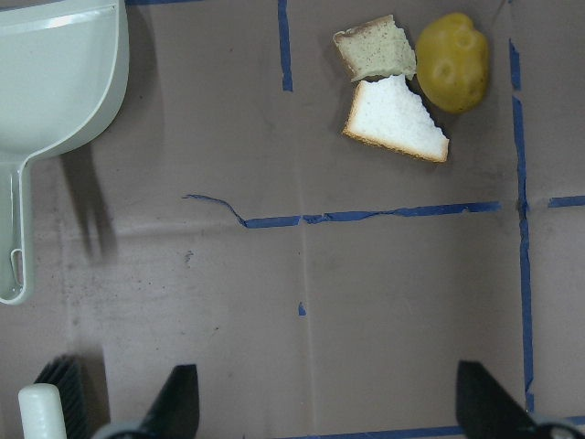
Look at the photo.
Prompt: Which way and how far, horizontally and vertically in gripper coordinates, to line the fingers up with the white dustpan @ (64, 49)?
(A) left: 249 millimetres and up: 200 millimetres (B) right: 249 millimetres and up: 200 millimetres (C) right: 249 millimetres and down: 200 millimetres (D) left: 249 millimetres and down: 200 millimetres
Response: (A) left: 249 millimetres and up: 200 millimetres

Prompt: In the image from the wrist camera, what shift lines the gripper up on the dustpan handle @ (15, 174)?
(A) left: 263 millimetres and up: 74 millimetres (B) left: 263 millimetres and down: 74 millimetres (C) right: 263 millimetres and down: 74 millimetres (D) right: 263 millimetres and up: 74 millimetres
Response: (A) left: 263 millimetres and up: 74 millimetres

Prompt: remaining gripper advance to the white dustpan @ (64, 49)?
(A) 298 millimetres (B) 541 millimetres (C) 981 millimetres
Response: (A) 298 millimetres

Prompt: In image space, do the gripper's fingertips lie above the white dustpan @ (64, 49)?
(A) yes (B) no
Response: (B) no

